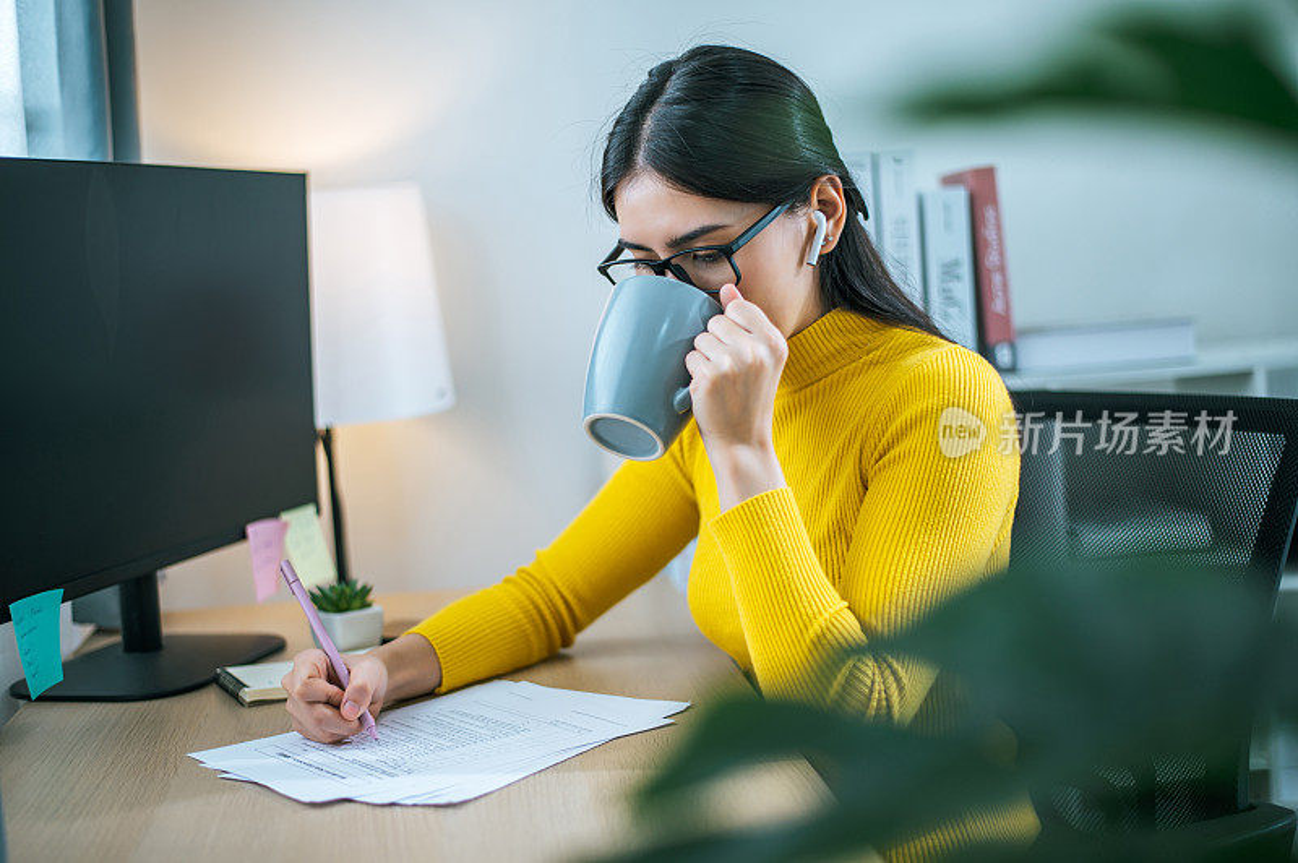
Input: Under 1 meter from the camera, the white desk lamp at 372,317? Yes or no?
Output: no
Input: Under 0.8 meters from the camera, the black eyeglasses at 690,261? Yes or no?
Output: no
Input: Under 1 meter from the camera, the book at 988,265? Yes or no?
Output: no
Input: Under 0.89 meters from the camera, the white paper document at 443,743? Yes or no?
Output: no
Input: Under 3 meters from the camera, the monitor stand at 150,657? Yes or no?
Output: yes
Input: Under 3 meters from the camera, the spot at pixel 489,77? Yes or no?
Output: yes
